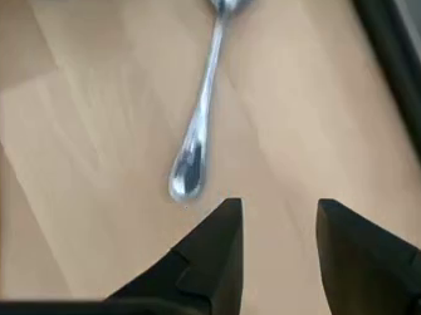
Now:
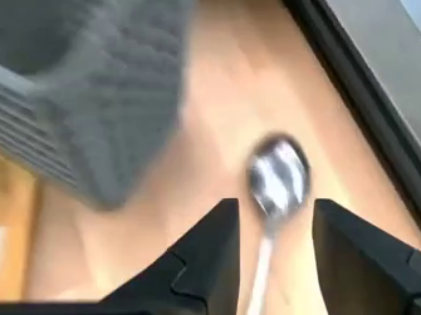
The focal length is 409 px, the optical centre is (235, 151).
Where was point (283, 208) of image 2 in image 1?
[232, 3]
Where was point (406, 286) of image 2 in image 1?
on the gripper
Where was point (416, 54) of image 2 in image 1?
out of view
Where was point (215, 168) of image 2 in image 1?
out of view
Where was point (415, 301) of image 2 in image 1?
on the gripper
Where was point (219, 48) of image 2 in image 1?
out of view
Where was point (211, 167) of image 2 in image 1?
out of view
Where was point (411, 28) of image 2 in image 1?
out of view
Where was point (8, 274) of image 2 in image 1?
out of view
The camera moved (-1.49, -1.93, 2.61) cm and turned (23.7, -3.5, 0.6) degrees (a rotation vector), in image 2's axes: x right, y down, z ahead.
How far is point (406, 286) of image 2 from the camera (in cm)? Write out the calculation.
Match in image 1: it moves with the camera, so can't triangulate
Depth by eye ≈ 6.1 cm
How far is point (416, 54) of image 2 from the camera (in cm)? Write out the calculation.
Match in image 1: out of view, so can't triangulate
Depth by eye ≈ 146.8 cm
